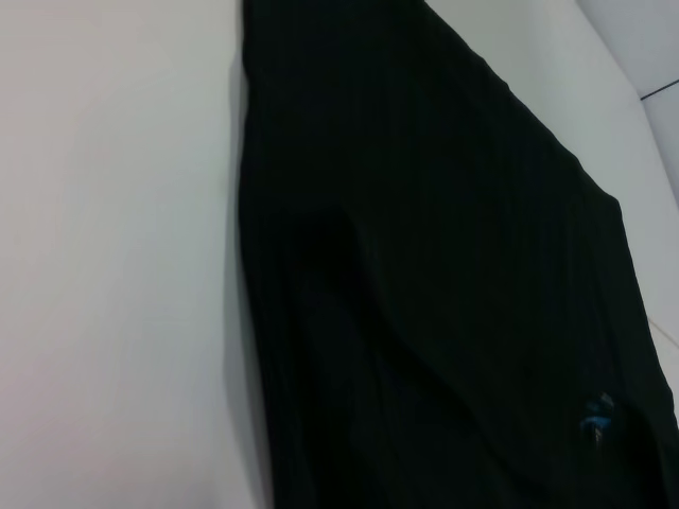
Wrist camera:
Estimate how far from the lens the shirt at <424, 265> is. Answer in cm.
32.0 cm
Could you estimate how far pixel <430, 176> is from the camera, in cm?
37.5 cm
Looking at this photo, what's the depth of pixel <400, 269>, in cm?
30.0 cm
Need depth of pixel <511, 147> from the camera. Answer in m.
0.497 m
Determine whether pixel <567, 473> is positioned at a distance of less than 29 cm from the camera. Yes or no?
no
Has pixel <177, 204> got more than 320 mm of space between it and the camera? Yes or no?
no
